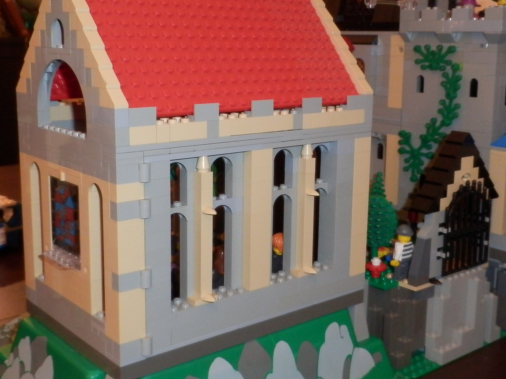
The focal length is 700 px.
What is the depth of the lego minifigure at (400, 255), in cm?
54.0
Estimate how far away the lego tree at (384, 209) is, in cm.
55.9
